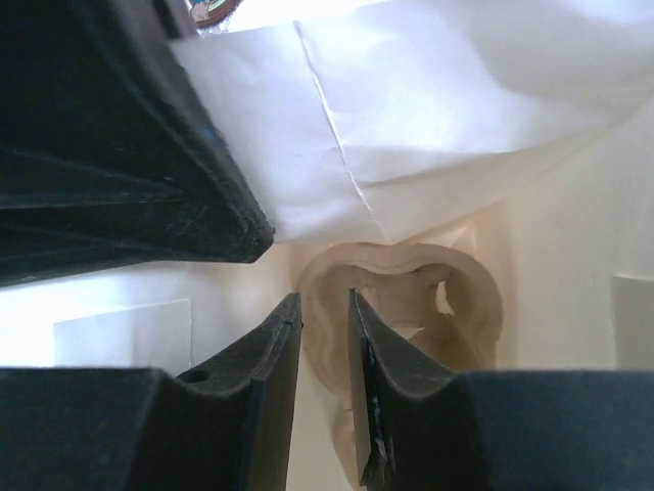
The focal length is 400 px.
The image puts the point at (94,216) at a depth of 0.079 m.
The point at (19,155) appears at a camera distance of 0.062 m.
The depth of the point at (41,216) is 0.075 m.
The camera sees the point at (31,106) at a depth of 0.057 m.
The image puts the point at (280,86) at a depth of 0.073 m.
The image puts the point at (134,180) at a depth of 0.073 m.
In this image, the depth of the point at (204,225) is roughly 0.093 m.
A string stretched from the point at (41,216) to the point at (280,86) would measure 0.051 m.
